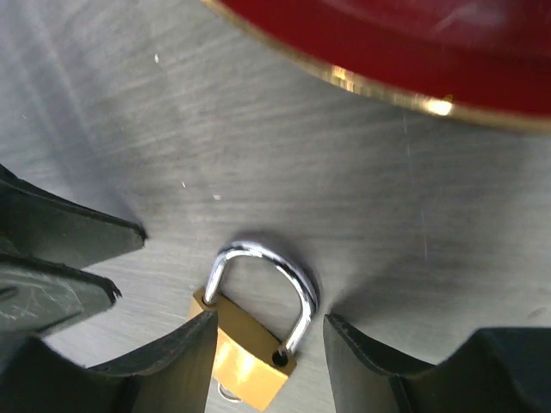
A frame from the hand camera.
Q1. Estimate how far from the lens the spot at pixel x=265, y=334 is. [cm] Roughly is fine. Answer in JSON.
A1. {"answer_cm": 16}

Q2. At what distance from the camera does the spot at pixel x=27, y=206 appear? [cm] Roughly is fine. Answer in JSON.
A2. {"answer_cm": 14}

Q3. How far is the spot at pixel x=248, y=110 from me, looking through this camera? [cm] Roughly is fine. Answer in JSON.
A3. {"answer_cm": 13}

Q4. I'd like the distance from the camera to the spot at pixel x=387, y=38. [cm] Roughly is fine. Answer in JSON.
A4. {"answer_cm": 9}

